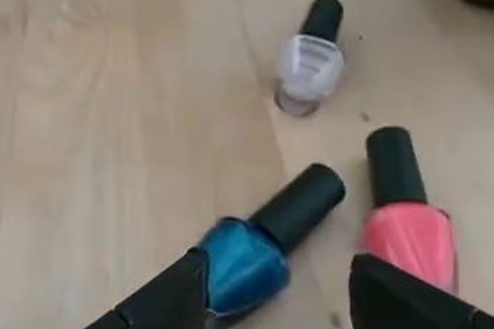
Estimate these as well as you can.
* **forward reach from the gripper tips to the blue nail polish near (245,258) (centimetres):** 1.2
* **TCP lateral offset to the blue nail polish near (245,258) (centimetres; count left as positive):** 0.7
